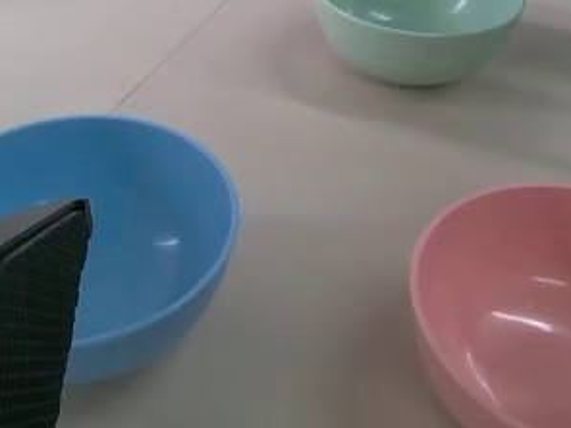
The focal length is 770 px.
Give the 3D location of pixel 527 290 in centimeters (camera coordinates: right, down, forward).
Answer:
(10.7, 3.4, 34.1)

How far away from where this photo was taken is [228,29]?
0.518 meters

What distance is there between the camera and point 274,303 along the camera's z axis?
335 mm

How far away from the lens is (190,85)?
0.466 m

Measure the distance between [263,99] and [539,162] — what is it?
16.3 cm

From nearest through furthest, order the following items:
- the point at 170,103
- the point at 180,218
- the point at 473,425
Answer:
the point at 473,425 → the point at 180,218 → the point at 170,103

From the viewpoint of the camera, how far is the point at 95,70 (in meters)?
0.477

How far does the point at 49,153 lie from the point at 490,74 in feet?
0.915

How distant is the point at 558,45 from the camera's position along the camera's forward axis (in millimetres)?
507

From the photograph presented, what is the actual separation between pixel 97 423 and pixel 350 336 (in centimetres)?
10.7

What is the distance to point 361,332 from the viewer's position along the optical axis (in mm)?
325

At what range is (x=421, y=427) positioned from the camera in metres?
0.294

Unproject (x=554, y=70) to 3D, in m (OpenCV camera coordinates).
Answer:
(0.173, -0.093, 0.484)

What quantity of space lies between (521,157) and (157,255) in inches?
8.19

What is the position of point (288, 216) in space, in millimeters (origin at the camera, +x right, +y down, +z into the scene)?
(1, 1, 376)

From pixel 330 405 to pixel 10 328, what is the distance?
0.237 m

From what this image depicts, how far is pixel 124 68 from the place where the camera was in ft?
1.575

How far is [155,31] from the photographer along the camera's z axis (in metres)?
0.514

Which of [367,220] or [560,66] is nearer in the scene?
[367,220]

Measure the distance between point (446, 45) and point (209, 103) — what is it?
0.468ft

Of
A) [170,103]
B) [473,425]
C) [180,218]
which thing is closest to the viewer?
[473,425]

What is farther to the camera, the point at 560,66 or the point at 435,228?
the point at 560,66
